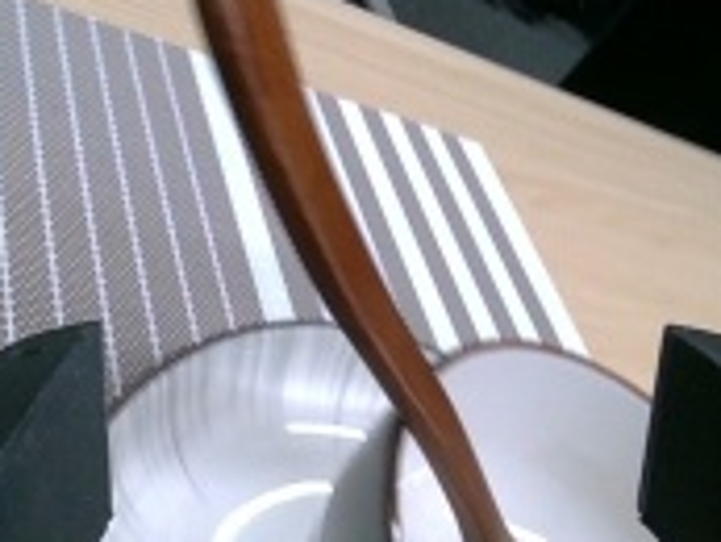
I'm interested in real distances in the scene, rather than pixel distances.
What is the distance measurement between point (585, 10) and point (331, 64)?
2769 millimetres

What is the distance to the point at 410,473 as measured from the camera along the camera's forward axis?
15.8 centimetres

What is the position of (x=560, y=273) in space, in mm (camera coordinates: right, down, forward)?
(84, 1, 392)

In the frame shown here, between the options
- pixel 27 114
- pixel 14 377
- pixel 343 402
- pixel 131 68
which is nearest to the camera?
pixel 14 377

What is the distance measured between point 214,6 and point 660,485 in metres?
0.081

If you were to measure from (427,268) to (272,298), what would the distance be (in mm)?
79

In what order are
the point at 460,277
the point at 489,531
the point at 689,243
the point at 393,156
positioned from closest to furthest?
the point at 489,531, the point at 460,277, the point at 393,156, the point at 689,243

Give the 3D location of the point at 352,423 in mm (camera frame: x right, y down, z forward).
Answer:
(-3, 40, 238)

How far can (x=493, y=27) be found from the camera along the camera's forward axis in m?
2.688

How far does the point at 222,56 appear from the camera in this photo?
0.396 ft

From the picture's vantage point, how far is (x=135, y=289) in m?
0.245

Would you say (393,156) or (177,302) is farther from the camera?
(393,156)

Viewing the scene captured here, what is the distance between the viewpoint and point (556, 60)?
2.779 meters

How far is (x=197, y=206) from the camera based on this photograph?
0.283 metres

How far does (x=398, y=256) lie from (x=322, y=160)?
19.5 cm

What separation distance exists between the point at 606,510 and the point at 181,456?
9.6cm

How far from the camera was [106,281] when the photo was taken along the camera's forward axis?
240mm

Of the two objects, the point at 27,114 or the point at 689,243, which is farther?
the point at 689,243

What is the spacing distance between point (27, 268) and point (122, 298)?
1.03 inches

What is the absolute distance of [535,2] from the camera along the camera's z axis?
9.512 ft

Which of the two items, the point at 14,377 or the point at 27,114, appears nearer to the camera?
the point at 14,377

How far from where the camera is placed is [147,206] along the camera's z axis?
10.62 inches

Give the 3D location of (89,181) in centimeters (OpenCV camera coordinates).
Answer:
(-8.0, -2.6, 26.2)
